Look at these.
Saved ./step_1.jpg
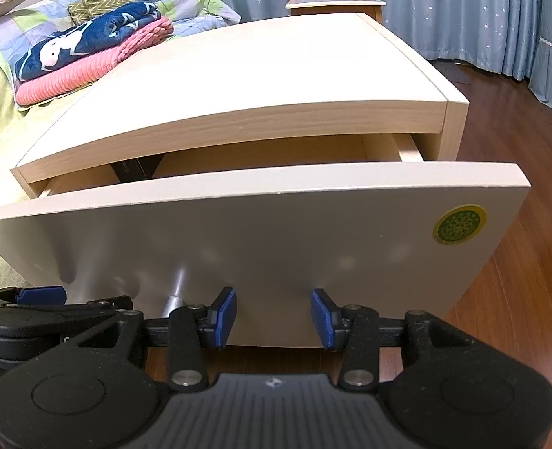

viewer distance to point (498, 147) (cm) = 81.0
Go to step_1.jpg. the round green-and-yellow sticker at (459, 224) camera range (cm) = 10.3
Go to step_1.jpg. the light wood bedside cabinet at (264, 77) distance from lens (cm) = 19.0
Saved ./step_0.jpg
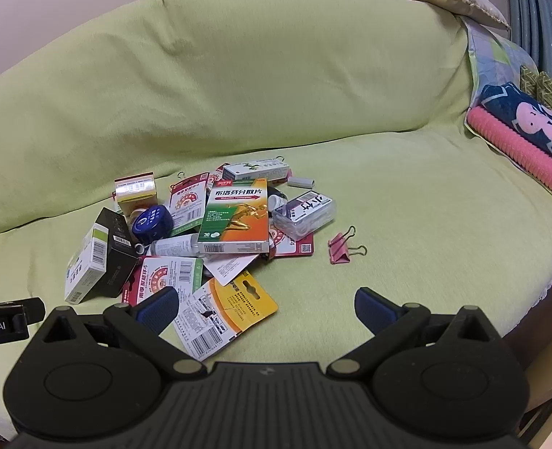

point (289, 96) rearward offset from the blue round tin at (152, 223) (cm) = 21.6
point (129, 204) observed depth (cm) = 41.8
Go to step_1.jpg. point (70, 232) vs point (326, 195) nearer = point (326, 195)
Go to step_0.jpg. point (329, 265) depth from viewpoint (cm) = 34.9
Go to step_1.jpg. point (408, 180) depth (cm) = 9.4
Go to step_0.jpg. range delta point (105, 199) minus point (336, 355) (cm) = 29.5
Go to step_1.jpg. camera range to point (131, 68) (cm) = 31.6
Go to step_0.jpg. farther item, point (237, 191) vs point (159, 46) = point (159, 46)
